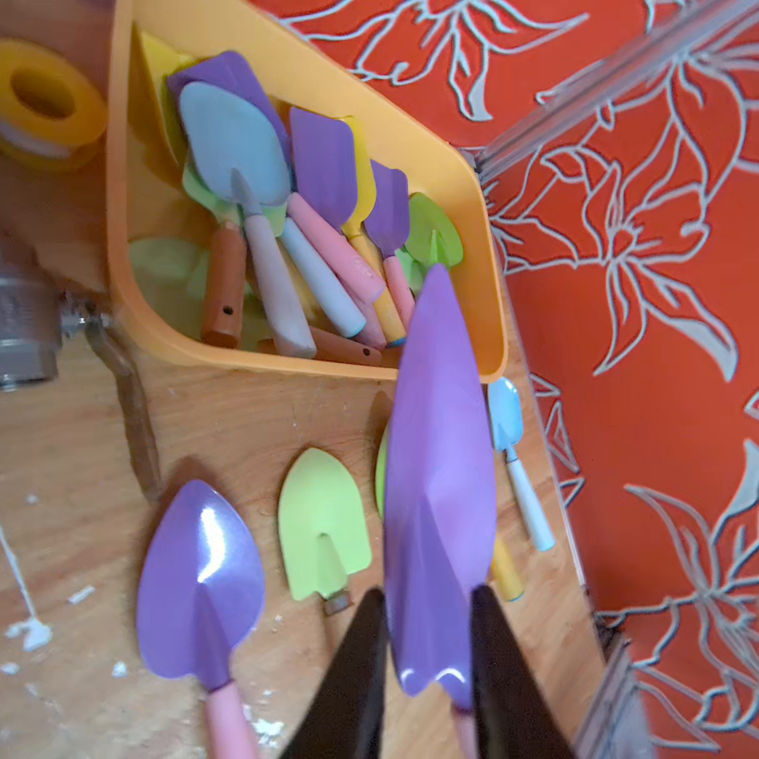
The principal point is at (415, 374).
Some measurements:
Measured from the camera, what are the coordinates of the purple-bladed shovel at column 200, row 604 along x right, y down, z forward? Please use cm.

[-13.5, 13.4, 25.6]

